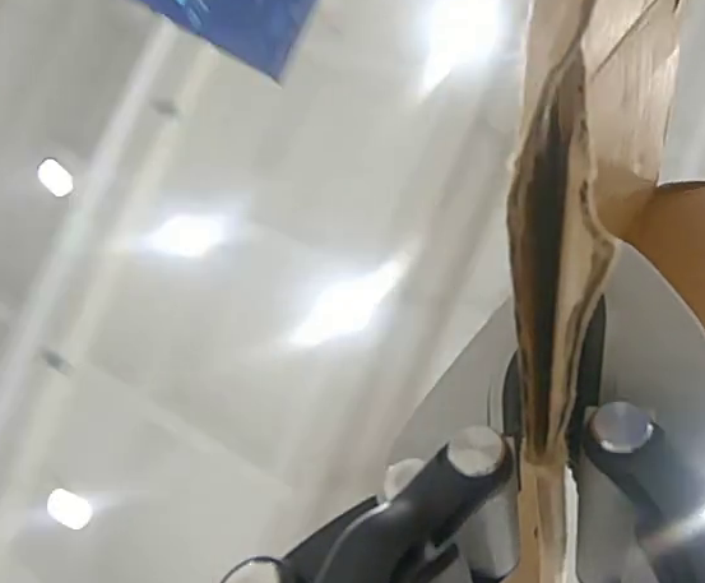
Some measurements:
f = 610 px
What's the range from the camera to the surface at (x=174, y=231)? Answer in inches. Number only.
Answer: 168.0
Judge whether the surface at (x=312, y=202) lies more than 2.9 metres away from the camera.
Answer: yes
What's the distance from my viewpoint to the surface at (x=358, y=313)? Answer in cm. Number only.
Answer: 351.4
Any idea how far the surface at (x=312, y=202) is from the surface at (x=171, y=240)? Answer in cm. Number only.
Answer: 105.3
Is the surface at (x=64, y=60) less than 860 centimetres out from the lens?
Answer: yes
